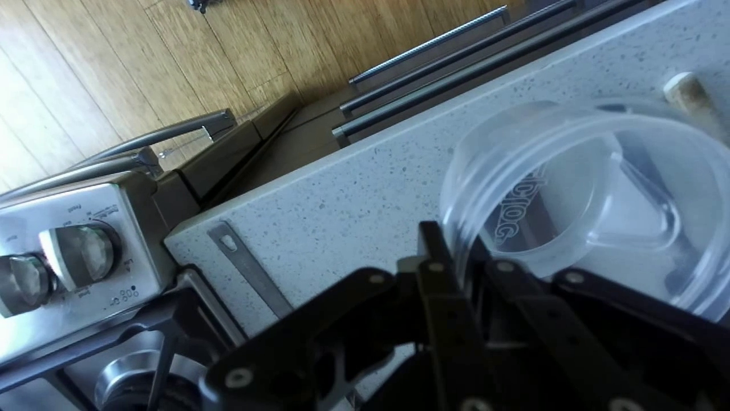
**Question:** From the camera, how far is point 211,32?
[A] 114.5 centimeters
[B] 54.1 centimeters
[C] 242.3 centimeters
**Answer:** [A]

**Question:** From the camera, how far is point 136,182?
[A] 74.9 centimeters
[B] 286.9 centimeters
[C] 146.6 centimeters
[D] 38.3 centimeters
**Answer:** [D]

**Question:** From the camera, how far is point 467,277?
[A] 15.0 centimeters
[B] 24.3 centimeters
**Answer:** [A]

